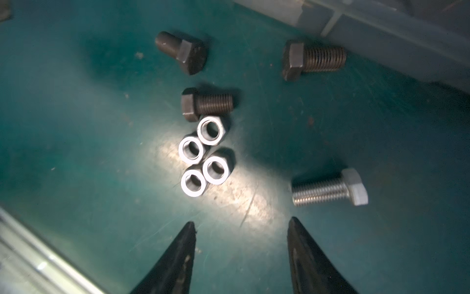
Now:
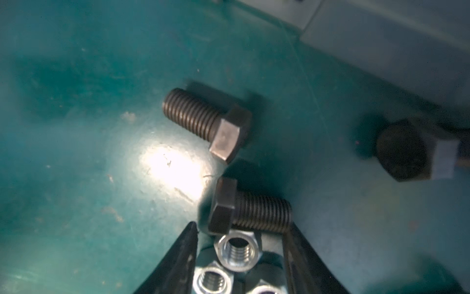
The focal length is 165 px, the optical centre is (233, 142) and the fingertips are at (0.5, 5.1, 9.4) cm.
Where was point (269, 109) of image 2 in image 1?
[217, 45]
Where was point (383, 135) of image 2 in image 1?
[282, 56]
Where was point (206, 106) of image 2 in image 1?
[177, 38]
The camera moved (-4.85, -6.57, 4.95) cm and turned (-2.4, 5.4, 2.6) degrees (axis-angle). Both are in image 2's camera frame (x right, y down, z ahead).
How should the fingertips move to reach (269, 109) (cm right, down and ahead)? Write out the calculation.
Same point in image 1: (217, 45)
Lens distortion: small, but non-square pixels can throw off triangulation
Depth by eye ≈ 8.6 cm
Right of the camera = (x - centre x) · depth / focal length = (269 - 233) · 8.6 / 165 = 1.9 cm
Down from the camera = (y - centre y) · depth / focal length = (109 - 142) · 8.6 / 165 = -1.7 cm
From the fingertips = (right, down, depth) - fingertips = (1.9, -1.7, 8.6) - (0.5, 5.1, 9.4) = (1.4, -6.8, -0.8) cm
Between the fingers? no
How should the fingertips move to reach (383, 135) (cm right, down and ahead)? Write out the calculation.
Same point in image 1: (282, 56)
Lens distortion: small
Without the rotation = (282, 56) rotated by (2.4, -5.4, -2.6) degrees = (262, 47)
Shift in x = 262 - 383 = -121 px
Pixels from centre = 262 - 233 = 29 px
Depth = (focal length · move right - pixels from centre · move ahead) / shift = (165 · (-4.85) - 29 · 4.95) / (-121) = (-800.25 - 143.55) / (-121) = -943.8 / (-121) = 7.8 cm
Right of the camera = (x - centre x) · depth / focal length = (383 - 233) · 7.8 / 165 = 7.1 cm
Down from the camera = (y - centre y) · depth / focal length = (135 - 142) · 7.8 / 165 = -0.3 cm
From the fingertips = (right, down, depth) - fingertips = (7.1, -0.3, 7.8) - (0.5, 5.1, 9.4) = (6.6, -5.4, -1.6) cm
Between the fingers? no
